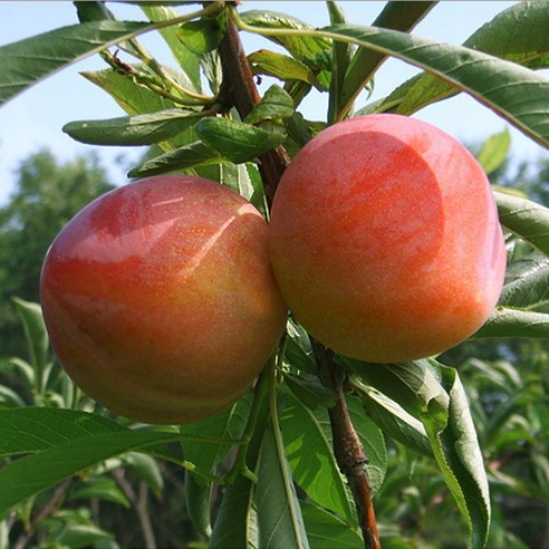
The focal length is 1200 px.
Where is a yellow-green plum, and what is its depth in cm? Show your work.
Pixel: (163, 298)
Edges: (154, 421), (174, 175)
Apparent span = √((174 - 154)² + (421 - 175)²) = 247 px
Physical span ≈ 5.3 cm
Depth = focal length · physical span / apparent span = 1200 · 5.3 / 247 = 25.7 cm
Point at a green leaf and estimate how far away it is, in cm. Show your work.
Pixel: (133, 128)
Edges: (66, 133), (201, 115)
Apparent span = √((201 - 66)² + (133 - 115)²) = 136 px
Physical span ≈ 3.2 cm
Depth = focal length · physical span / apparent span = 1200 · 3.2 / 136 = 28.2 cm
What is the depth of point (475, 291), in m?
0.261
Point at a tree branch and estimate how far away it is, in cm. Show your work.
Pixel: (330, 372)
Edges: (228, 10), (379, 546)
Apparent span = √((379 - 228)² + (546 - 10)²) = 557 px
Physical span ≈ 13.8 cm
Depth = focal length · physical span / apparent span = 1200 · 13.8 / 557 = 29.7 cm
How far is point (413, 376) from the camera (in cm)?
28.1
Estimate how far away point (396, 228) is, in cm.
25.3
